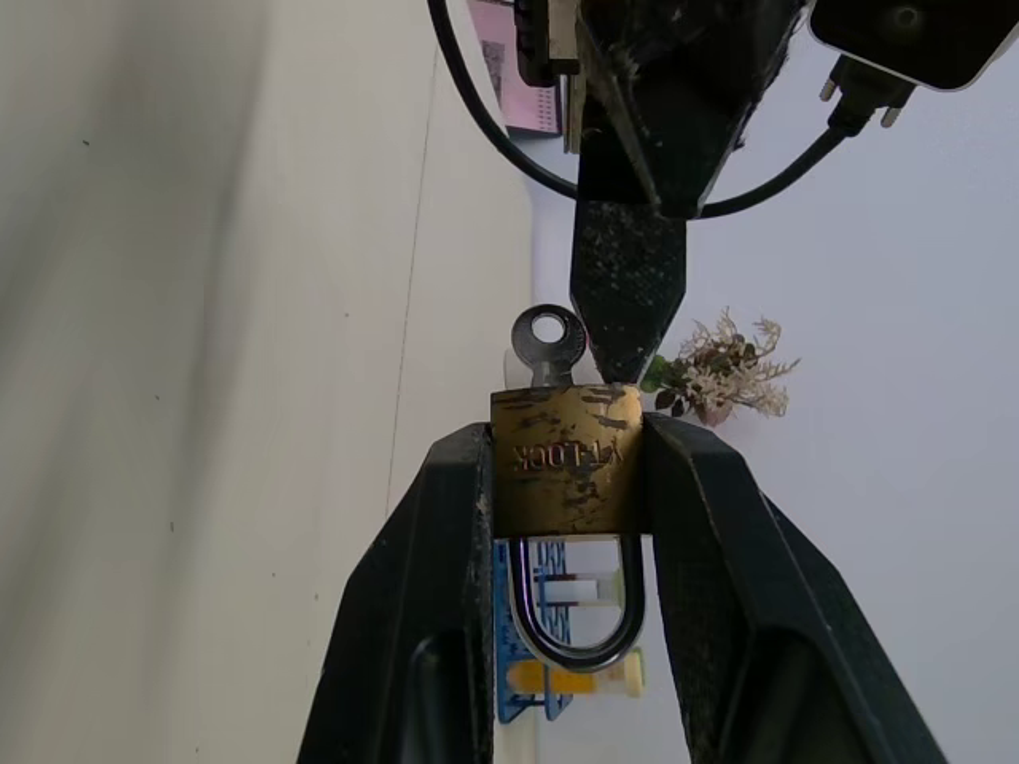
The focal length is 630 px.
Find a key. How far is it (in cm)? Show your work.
Position in the image: (546, 347)
Edges: (513, 346), (585, 346)
Apparent size = 585 - 513 = 72 px
Physical size ≈ 1.2 cm
Distance = focal length * physical size / apparent size = 630 * 1.2 / 72 = 10.5 cm
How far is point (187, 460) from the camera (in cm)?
21.2
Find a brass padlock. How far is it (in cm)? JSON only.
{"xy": [566, 465], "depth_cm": 9.2}
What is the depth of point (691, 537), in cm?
7.4
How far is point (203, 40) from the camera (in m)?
0.239
